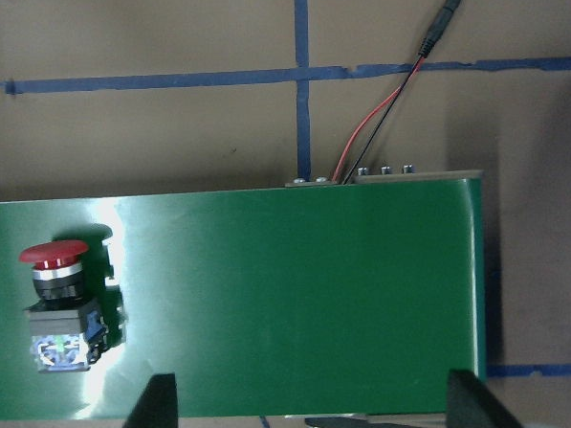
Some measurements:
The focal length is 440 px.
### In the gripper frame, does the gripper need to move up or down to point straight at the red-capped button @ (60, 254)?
Go up.

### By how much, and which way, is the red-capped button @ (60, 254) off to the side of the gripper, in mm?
I'd say 148 mm to the left.

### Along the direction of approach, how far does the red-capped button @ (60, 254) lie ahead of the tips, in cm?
It's 12.3 cm.

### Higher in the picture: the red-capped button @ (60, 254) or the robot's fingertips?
The red-capped button @ (60, 254) is higher in the picture.

